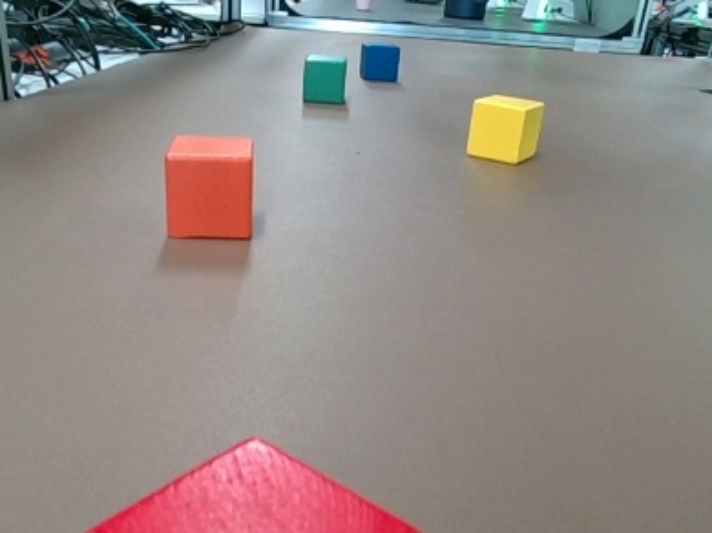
Input: Compared with the orange cube near (210, 183), which side is the yellow cube near (508, 128) on in the image, left or right?
Output: Right
Input: Does sliding the orange cube near (210, 183) across to the yellow cube near (508, 128) bring it closer to the camera or take it farther from the camera?
Output: Farther
Input: Is a gripper opening of 0.09m wide enough to fit around the yellow cube near (508, 128)? Answer yes or no.
Output: Yes
